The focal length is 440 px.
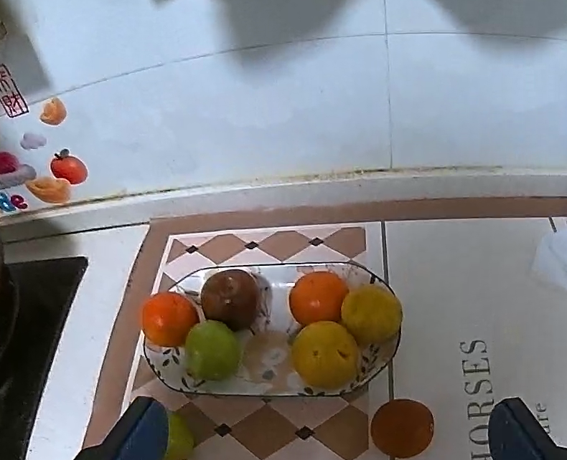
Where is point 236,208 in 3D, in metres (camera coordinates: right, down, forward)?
(-0.066, -0.030, 0.617)

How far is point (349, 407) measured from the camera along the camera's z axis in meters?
0.41

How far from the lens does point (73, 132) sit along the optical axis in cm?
54.7

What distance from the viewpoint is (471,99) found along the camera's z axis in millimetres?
464

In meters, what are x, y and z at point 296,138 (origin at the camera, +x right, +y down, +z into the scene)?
(0.015, -0.112, 0.537)

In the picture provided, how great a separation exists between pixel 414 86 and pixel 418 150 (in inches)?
3.72

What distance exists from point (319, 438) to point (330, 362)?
8.4cm

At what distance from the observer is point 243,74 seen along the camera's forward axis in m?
0.47

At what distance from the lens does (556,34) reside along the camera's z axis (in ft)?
1.24

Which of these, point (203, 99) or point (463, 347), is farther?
point (203, 99)

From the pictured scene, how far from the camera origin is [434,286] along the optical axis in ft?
1.57

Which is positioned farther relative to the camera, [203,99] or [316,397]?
[203,99]

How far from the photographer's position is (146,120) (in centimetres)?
52.9

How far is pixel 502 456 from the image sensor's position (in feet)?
0.29

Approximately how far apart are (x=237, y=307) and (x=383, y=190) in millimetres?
252

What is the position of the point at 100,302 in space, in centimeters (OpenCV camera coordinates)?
(-25.2, 9.3, 56.4)

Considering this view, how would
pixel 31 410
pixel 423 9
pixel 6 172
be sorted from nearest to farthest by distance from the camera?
pixel 423 9
pixel 31 410
pixel 6 172

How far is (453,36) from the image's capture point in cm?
41.0

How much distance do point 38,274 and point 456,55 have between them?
65.6cm

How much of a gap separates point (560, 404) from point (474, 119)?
1.106 feet

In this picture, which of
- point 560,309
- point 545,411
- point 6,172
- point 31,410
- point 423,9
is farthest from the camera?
point 6,172

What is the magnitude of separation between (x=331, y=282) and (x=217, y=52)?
0.908ft
